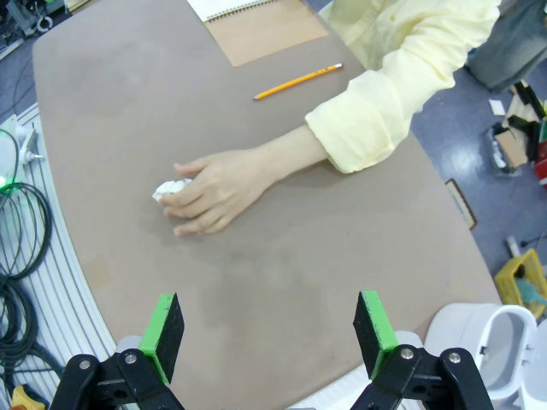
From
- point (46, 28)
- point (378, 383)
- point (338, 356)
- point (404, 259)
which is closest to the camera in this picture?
point (378, 383)

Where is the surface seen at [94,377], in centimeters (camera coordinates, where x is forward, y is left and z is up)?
(7.8, 5.7, -5.2)

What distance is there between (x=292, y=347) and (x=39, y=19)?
7.473ft

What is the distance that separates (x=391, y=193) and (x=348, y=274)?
149 mm

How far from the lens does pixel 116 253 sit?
1.393 ft

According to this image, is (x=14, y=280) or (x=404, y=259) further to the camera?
(x=14, y=280)

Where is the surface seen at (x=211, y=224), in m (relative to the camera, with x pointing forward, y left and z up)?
(0.404, 0.082, -0.014)

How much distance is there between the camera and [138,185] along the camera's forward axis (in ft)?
1.472

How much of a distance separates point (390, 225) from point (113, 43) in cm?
62.3

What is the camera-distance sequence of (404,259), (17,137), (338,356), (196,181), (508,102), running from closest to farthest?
(196,181), (338,356), (404,259), (17,137), (508,102)

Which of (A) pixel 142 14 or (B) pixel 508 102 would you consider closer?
(A) pixel 142 14

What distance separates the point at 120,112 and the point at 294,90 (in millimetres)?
303

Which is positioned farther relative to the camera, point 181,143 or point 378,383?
point 181,143

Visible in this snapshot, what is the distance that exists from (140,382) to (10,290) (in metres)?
0.714

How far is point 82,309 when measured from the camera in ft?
1.732

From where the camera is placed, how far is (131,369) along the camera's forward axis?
3.18 inches

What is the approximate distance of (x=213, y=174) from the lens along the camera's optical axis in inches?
14.61

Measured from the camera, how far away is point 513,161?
55.20 inches

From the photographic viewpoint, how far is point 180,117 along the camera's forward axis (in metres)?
0.477

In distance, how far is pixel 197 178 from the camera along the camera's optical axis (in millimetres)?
370

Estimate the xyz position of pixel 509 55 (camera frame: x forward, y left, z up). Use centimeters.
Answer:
(131.5, -142.9, 95.5)

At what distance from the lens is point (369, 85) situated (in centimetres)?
39.9

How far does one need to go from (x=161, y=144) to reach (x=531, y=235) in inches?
82.13
